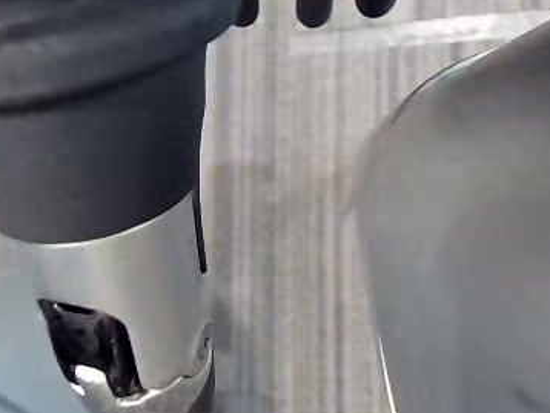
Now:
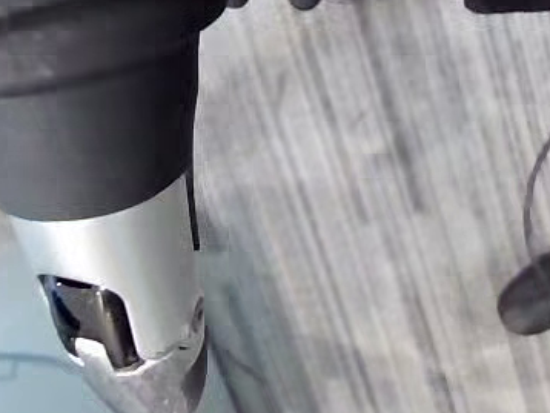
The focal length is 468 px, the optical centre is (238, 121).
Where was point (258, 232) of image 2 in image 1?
[280, 351]
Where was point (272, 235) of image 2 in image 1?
[294, 360]
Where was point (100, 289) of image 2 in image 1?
on the gripper
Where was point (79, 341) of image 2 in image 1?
on the gripper
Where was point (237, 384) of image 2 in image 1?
out of view
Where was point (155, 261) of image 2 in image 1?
on the gripper
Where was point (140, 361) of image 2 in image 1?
on the gripper
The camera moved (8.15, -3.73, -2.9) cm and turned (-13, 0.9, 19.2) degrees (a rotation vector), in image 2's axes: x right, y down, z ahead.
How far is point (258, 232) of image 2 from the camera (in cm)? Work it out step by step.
Match in image 1: (280, 351)
Lens distortion: small
Corrected for the turn = (280, 351) rotated by (13, -0.9, -19.2) degrees = (321, 209)
Parallax in x = 321 − 258 = 63 px
Pixels from centre = 321 − 238 = 83 px
Depth = (focal length × move right − pixels from centre × move ahead) ÷ parallax = (468 × 8.15 − 83 × (-2.9)) ÷ 63 = (3814.2 − (-240.7)) ÷ 63 = 4054.9 ÷ 63 = 64.4 cm
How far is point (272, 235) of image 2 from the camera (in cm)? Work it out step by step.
Match in image 1: (294, 360)
Lens distortion: small
Corrected for the turn = (294, 360) rotated by (13, -0.9, -19.2) degrees = (335, 212)
Parallax in x = 335 − 272 = 63 px
Pixels from centre = 335 − 238 = 97 px
Depth = (focal length × move right − pixels from centre × move ahead) ÷ parallax = (468 × 8.15 − 97 × (-2.9)) ÷ 63 = (3814.2 − (-281.3)) ÷ 63 = 4095.5 ÷ 63 = 65.0 cm
